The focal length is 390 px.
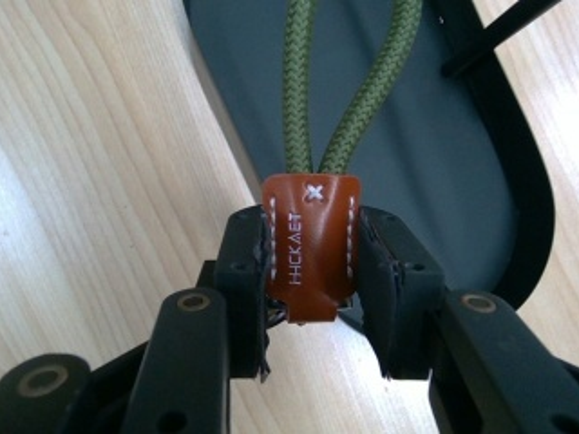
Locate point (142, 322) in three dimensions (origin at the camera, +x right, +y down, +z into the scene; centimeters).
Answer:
(-8.9, 6.4, 23.4)

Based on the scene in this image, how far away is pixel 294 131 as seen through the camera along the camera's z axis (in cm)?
9.7

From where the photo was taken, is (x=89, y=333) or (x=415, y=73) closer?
(x=89, y=333)

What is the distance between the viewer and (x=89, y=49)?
234 mm

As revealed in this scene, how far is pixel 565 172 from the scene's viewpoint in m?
0.264

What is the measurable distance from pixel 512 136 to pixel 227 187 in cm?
17.7

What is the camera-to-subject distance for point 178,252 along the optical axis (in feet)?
0.778

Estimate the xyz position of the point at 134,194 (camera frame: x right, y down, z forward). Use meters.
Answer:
(-0.094, -0.014, 0.235)

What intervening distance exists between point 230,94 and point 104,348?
0.172 meters

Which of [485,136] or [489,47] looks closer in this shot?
[489,47]

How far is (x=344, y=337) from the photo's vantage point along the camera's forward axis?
0.247m

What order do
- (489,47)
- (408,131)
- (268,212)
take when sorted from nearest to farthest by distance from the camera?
(268,212) < (489,47) < (408,131)

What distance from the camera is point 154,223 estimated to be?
9.29 inches

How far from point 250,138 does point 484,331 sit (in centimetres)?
20.0

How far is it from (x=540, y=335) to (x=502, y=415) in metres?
0.256

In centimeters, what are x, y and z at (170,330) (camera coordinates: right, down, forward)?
(-1.9, 1.8, 6.3)

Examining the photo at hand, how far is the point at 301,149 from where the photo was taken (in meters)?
0.098

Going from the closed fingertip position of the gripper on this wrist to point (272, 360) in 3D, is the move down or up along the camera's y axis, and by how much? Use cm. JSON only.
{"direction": "down", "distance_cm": 8.2}

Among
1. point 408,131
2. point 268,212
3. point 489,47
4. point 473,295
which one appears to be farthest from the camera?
point 408,131

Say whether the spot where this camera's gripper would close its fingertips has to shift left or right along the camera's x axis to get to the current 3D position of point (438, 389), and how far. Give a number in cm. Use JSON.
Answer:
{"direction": "right", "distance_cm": 2.2}

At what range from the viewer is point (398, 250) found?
0.267 feet

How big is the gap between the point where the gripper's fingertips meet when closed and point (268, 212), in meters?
0.021

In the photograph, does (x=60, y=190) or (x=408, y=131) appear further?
(x=408, y=131)

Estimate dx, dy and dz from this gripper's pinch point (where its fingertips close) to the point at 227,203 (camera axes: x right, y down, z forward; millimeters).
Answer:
(-44, -15, 128)

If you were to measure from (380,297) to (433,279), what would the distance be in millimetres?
12

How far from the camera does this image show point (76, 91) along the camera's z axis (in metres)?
0.233

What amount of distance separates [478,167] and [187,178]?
0.186 meters
